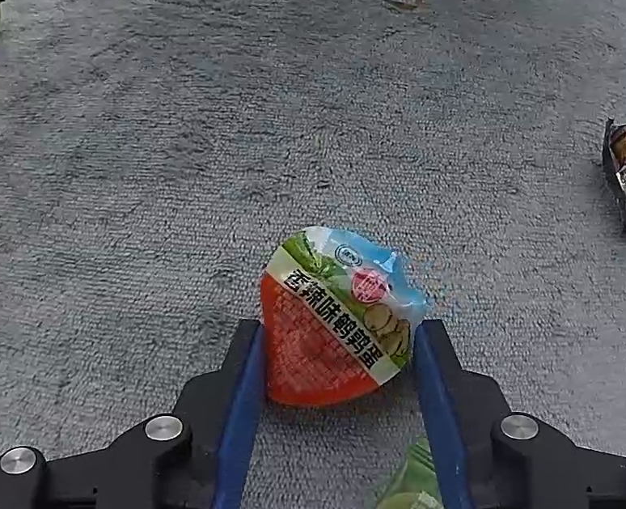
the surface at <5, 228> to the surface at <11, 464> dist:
10 cm
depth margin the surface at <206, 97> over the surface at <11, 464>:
10 cm
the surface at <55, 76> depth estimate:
17 cm
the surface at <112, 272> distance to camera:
14 cm
